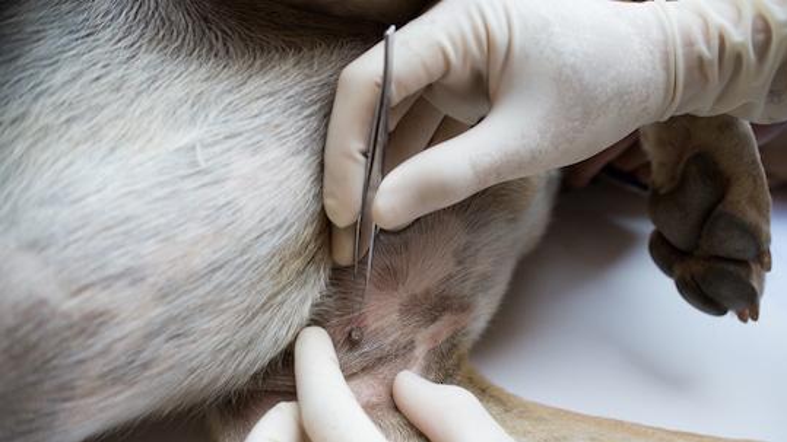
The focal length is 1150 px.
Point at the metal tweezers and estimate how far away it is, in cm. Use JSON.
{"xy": [375, 168], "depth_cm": 44.4}
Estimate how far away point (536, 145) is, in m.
0.444
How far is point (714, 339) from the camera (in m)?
0.560
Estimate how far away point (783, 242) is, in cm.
62.3
